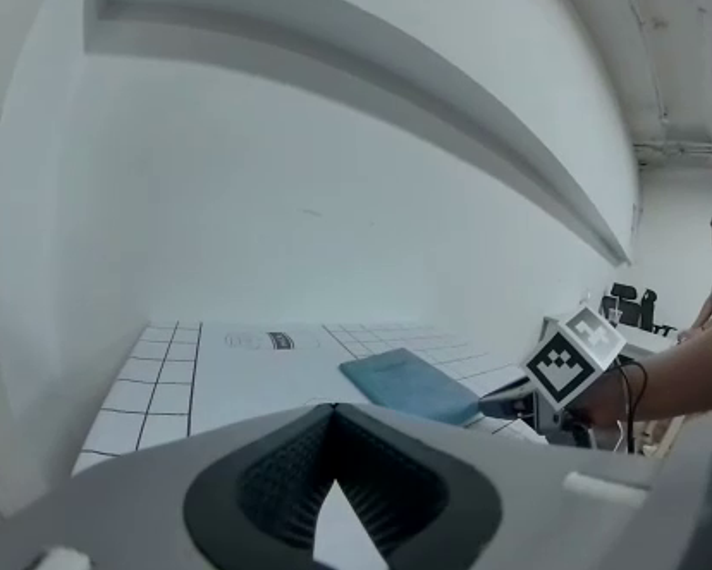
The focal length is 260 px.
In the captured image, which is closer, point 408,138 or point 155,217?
point 155,217

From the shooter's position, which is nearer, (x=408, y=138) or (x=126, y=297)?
(x=126, y=297)

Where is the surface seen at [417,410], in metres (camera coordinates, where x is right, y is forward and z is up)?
(0.086, 0.338, -0.174)

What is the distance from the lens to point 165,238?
0.444 meters

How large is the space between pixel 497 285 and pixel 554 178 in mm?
659

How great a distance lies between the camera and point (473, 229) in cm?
89.7

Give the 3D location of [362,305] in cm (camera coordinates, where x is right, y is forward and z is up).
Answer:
(1.7, 72.1, -5.8)

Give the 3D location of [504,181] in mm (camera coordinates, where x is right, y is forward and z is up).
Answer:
(609, 947, 417)

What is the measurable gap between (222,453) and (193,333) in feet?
1.626

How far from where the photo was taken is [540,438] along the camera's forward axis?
0.307 metres

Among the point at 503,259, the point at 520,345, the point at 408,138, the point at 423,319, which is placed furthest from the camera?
the point at 520,345

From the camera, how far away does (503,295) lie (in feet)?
3.627

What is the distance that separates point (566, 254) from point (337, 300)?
1.661 metres

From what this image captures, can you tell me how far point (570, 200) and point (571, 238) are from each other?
0.931 feet

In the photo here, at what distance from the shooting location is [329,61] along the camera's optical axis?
51.5 cm

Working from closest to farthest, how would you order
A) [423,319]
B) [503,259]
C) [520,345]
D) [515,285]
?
[423,319] → [503,259] → [515,285] → [520,345]

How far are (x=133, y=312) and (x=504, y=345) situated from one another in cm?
148.3

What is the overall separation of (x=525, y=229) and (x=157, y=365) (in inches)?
54.99

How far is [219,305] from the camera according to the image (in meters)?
0.530

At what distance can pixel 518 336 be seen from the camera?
129.8 centimetres

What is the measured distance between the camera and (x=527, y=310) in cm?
128.6

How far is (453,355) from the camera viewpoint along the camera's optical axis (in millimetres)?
608

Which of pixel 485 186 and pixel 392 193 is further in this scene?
pixel 485 186
